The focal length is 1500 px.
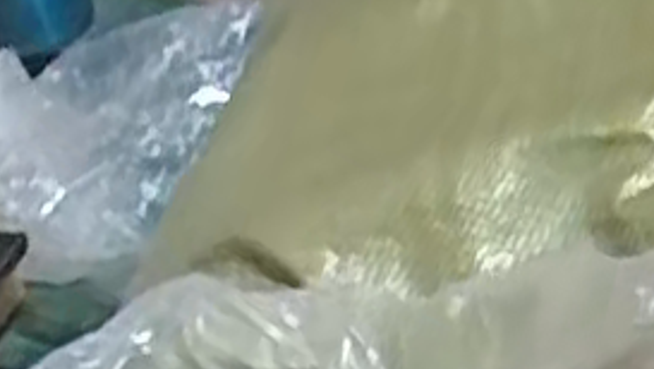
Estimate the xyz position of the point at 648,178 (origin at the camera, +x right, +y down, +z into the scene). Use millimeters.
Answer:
(121, -2, 559)

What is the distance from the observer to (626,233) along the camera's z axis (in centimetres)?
56.3

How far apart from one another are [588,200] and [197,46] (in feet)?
0.87

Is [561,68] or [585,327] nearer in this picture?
[585,327]

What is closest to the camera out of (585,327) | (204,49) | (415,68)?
(585,327)

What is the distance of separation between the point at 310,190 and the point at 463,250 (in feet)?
0.24

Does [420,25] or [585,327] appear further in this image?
[420,25]

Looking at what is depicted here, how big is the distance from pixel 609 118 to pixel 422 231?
84mm

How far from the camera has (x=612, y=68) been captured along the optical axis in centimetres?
59.4

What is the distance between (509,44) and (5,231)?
0.802 ft

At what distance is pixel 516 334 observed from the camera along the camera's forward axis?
487 millimetres

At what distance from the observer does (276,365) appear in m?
0.48

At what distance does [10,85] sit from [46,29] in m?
0.09

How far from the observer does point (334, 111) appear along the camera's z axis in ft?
2.06

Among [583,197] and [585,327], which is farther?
[583,197]

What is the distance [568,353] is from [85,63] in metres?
0.36

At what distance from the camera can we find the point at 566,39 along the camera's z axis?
59.9cm

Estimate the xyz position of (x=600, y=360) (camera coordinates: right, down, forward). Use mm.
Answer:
(78, 51, 429)

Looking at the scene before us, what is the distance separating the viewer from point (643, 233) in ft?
1.83

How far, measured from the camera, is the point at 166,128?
0.73 metres

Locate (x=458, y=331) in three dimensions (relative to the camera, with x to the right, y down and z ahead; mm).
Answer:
(44, 50, 509)

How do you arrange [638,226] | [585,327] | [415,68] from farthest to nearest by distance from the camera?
[415,68] → [638,226] → [585,327]

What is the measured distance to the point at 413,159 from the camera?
0.60 meters
